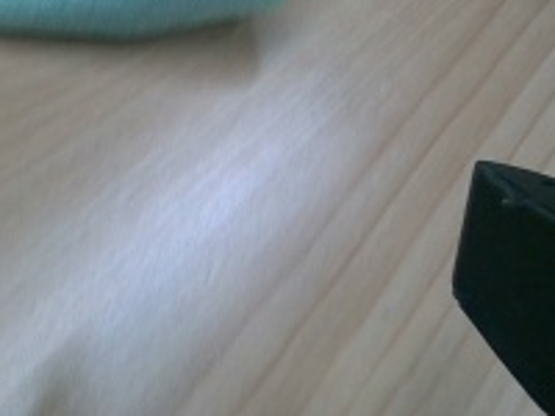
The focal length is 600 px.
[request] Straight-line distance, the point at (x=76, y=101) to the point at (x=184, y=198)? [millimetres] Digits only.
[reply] 44
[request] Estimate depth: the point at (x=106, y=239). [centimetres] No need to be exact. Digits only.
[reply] 15
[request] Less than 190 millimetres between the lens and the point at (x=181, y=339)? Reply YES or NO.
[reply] YES
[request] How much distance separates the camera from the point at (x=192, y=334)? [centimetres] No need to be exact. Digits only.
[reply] 15
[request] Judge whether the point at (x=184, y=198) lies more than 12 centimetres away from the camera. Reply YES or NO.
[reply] YES
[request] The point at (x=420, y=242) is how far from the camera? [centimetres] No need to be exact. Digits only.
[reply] 17
